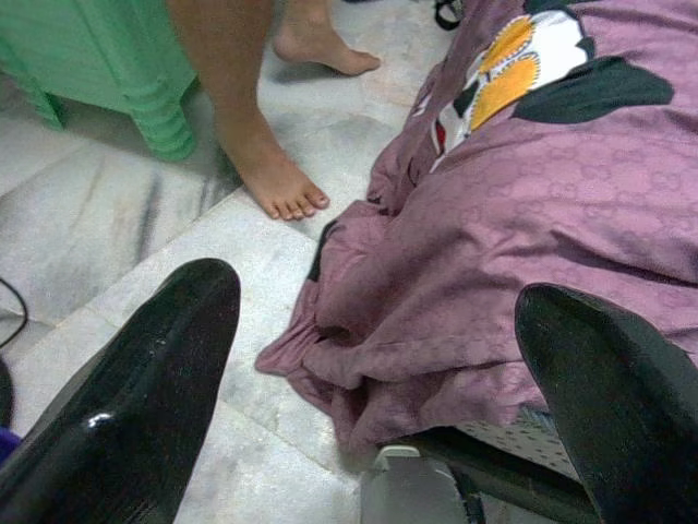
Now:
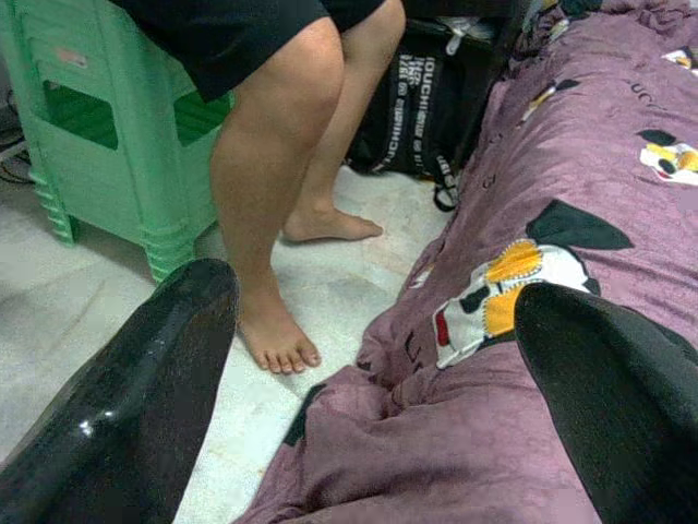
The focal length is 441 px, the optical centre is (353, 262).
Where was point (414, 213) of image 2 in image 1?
[415, 37]
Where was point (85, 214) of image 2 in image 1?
[62, 88]
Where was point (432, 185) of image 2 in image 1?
[432, 1]
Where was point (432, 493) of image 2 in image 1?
[425, 274]
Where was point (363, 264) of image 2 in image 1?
[364, 101]
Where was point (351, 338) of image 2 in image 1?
[359, 178]
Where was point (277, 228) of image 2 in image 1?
[256, 59]
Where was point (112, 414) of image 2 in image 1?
on the gripper
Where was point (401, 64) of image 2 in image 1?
out of view
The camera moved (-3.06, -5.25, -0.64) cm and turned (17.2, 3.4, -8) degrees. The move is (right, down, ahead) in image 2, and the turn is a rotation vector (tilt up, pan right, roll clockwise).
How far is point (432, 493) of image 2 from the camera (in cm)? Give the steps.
In image 1: (425, 274)
Lens distortion: small
With the camera's turn undone = (425, 274) rotated by (-17.2, -3.4, 8) degrees = (390, 420)
Shift in y = 420 - 493 = -73 px
Pixels from centre = 420 - 262 = 158 px
Depth = (focal length * move down - pixels from centre * move ahead) / shift = (441 * (-5.25) - 158 * (-0.64)) / (-73) = (-2315.25 - (-101.12)) / (-73) = -2214.13 / (-73) = 30.3 cm
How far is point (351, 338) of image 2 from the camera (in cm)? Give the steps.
In image 1: (359, 178)
Lens distortion: small
With the camera's turn undone = (359, 178) rotated by (-17.2, -3.4, 8) degrees = (335, 311)
Shift in y = 311 - 338 = -27 px
Pixels from centre = 311 - 262 = 49 px
Depth = (focal length * move down - pixels from centre * move ahead) / shift = (441 * (-5.25) - 49 * (-0.64)) / (-27) = (-2315.25 - (-31.36)) / (-27) = -2283.89 / (-27) = 84.6 cm
